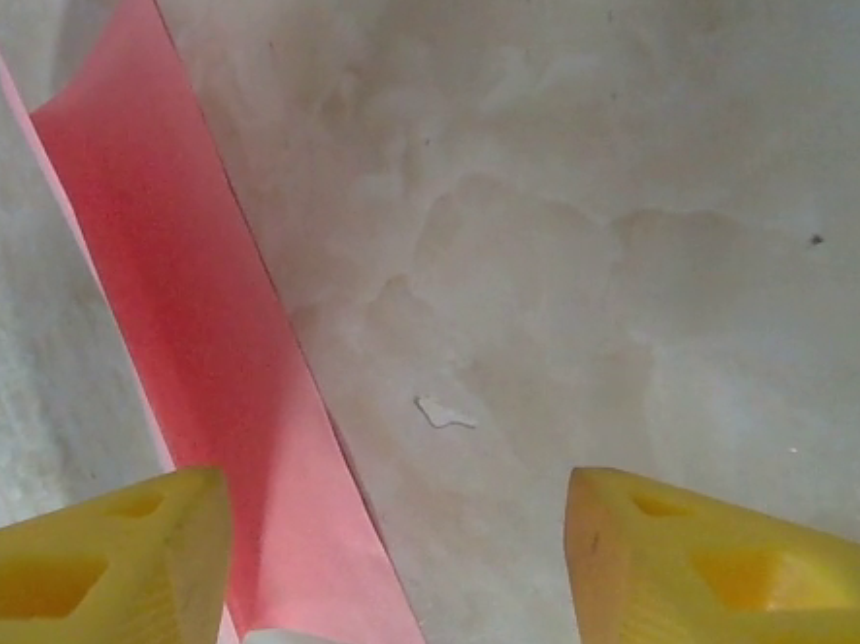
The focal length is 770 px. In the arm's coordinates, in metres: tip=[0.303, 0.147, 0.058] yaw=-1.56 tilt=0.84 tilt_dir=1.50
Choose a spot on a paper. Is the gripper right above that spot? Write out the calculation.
Paper: at (125, 150)
Spot straight below the gripper: (619, 358)
Gap right in the image ≈ -0.175 m
Gap up in the image ≈ -0.003 m
Image right, in the arm's axes = (cos(yaw), sin(yaw)) = (cos(-1.56), sin(-1.56)) = (0.011, -1.000)
Image up, in the arm's axes = (-sin(yaw), cos(yaw)) = (1.000, 0.011)
Move = gap right × image right + gap up × image up = -0.175 × (0.011, -1.000) + (-0.003) × (1.000, 0.011) = (-0.005, 0.175) m
New position = tip + move = (0.303, 0.147) + (-0.005, 0.175) = (0.298, 0.322) m
Distance to move = √((-0.005)² + 0.175²) = 0.175 m
Lined up (within 0.02 m)? 0.175 ≥ 0.02, so no
